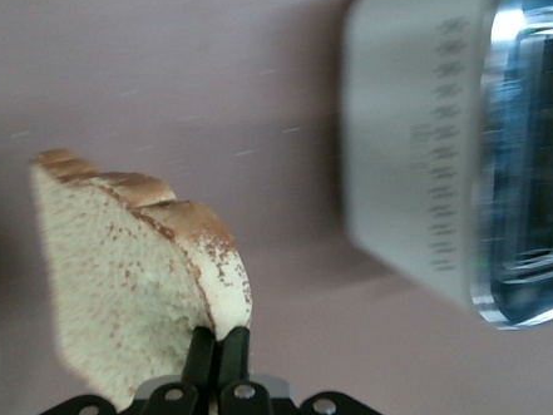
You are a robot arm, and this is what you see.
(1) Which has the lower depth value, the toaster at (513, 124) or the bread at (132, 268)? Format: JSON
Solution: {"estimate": "bread"}
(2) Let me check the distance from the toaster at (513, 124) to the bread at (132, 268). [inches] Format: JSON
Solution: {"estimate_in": 9.3}
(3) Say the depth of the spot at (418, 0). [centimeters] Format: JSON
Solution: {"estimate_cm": 31.3}
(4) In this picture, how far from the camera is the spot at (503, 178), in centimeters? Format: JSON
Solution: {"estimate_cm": 29.7}
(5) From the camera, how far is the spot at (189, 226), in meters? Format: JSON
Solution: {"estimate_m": 0.144}
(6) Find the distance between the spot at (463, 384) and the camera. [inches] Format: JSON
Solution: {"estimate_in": 23.9}
